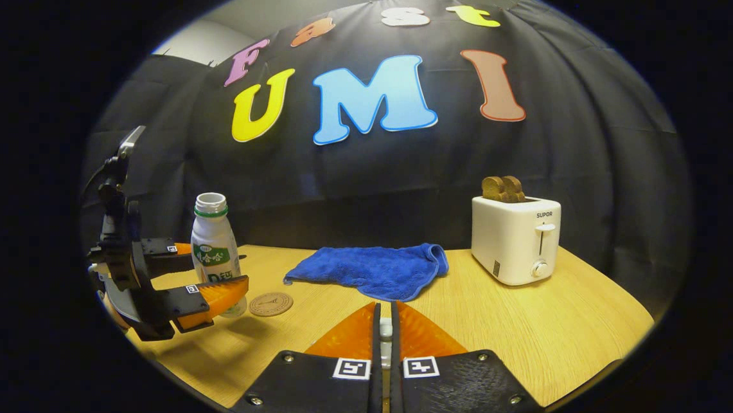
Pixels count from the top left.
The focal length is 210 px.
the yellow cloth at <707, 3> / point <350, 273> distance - No yellow cloth visible
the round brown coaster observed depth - 31.2 centimetres
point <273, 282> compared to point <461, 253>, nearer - Point <273, 282>
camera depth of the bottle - 17.0 centimetres
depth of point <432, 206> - 56.2 centimetres
